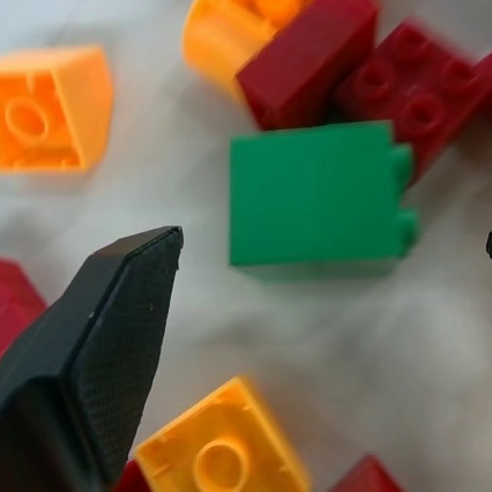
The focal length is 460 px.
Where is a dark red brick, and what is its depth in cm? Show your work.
Position in the image: (419, 88)
Opposite edges: (370, 56), (457, 132)
Size in pixels = sqrt((457 - 370)^2 + (132 - 56)^2) = 116 px
Physical size ≈ 3.1 cm
Distance from the camera = focal length * physical size / size in pixels = 460 * 3.1 / 116 = 12.3 cm
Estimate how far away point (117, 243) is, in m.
0.086
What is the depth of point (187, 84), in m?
0.149
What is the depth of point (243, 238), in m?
0.107
